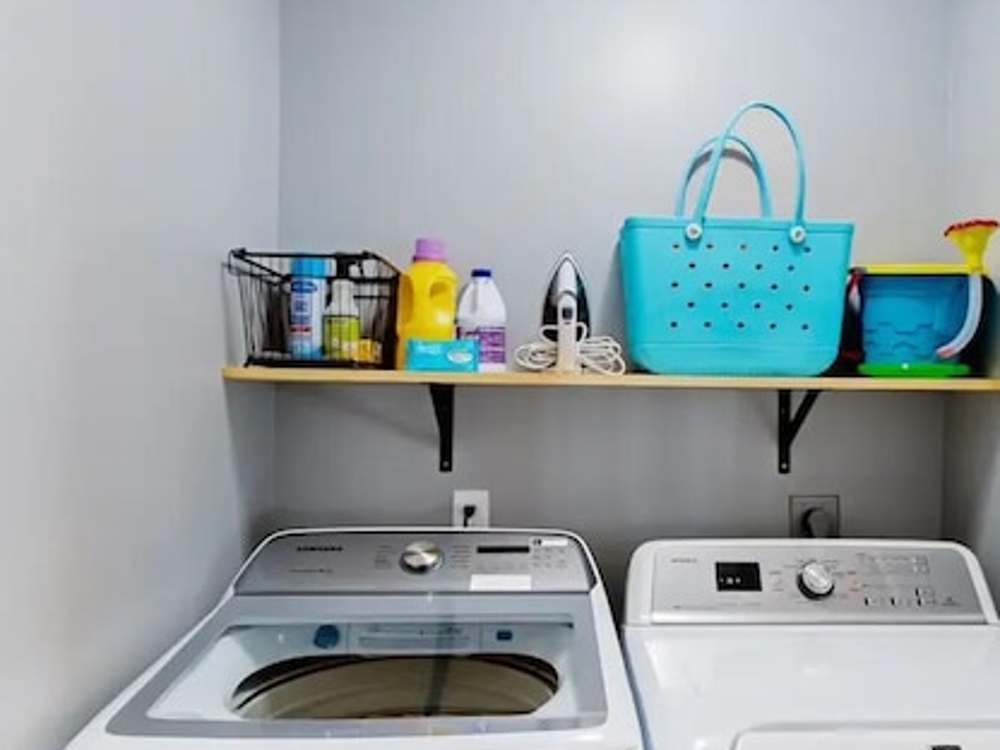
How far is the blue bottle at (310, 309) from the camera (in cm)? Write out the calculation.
Edges: (310, 256), (303, 361)
True span ≈ 19.6 cm
Span in the image = sqrt((310 - 303)^2 + (361 - 256)^2) = 105 px
Focal length ≈ 890 px
Distance = focal length * true span / span in the image = 890 * 19.6 / 105 = 166.1 cm
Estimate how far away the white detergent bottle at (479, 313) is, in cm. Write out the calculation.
Edges: (482, 267), (481, 371)
True span ≈ 20.7 cm
Span in the image = sqrt((482 - 481)^2 + (371 - 267)^2) = 104 px
Distance = focal length * true span / span in the image = 890 * 20.7 / 104 = 177.1 cm
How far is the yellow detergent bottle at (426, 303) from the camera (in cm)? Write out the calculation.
Edges: (435, 238), (399, 368)
True span ≈ 26.4 cm
Span in the image = sqrt((435 - 399)^2 + (368 - 238)^2) = 135 px
Distance = focal length * true span / span in the image = 890 * 26.4 / 135 = 174.0 cm
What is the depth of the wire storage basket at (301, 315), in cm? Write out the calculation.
Edges: (224, 270), (401, 274)
True span ≈ 33.8 cm
Span in the image = sqrt((401 - 224)^2 + (274 - 270)^2) = 177 px
Distance = focal length * true span / span in the image = 890 * 33.8 / 177 = 170.0 cm
